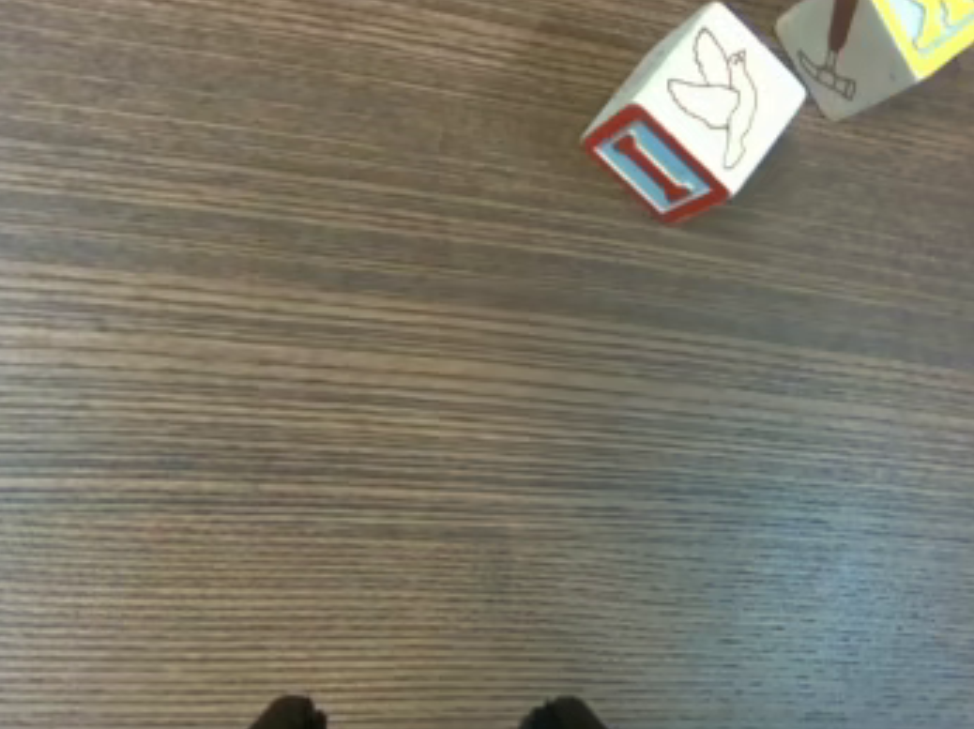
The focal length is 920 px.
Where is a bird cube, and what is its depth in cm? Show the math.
Pixel: (693, 122)
Edge pixels: (642, 65), (754, 168)
Apparent size = √((754 − 642)² + (168 − 65)²) = 152 px
Actual size ≈ 3.2 cm
Distance = focal length × actual size ÷ apparent size = 920 × 3.2 ÷ 152 = 19.4 cm
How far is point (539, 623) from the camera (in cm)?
21.0
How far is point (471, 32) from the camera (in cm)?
20.7
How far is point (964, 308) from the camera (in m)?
0.241
